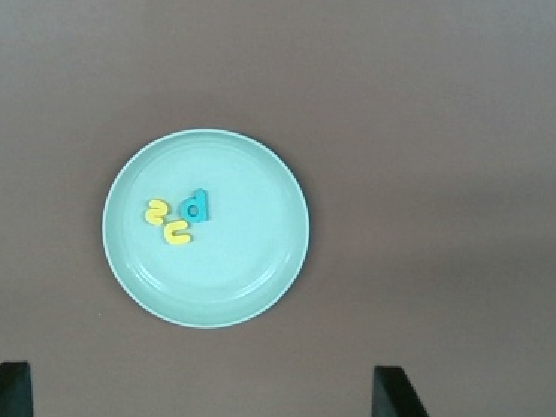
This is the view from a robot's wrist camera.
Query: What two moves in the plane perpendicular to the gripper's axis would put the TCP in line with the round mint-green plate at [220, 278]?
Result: Left 1.1 centimetres and down 10.0 centimetres
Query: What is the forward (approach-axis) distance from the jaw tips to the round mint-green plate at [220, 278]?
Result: 41.3 centimetres
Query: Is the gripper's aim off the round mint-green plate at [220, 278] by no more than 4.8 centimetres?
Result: Nope
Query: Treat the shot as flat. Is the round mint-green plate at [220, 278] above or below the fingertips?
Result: Above
